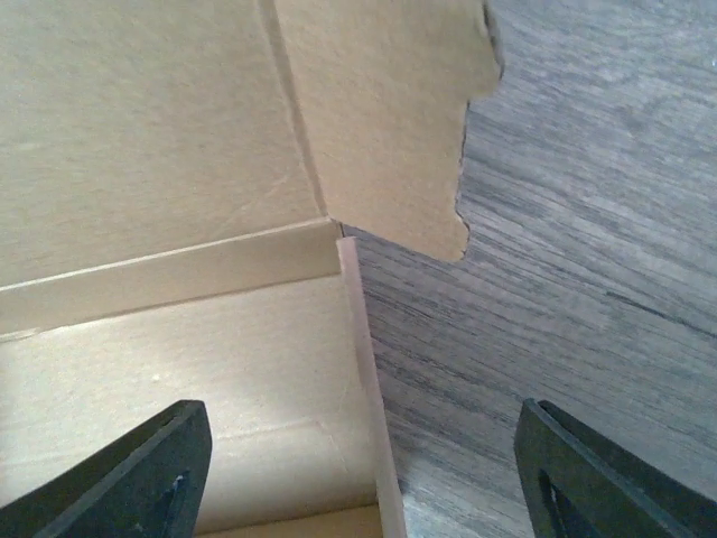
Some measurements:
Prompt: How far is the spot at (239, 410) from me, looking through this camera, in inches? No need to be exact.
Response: It's roughly 7 in from the lens.

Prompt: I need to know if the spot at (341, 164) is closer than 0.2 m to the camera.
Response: Yes

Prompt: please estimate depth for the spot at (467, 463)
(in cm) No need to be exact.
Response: Looks like 16 cm.

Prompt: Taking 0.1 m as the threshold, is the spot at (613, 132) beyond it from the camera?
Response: Yes

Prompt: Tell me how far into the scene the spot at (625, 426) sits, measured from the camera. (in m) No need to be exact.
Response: 0.16 m, roughly.

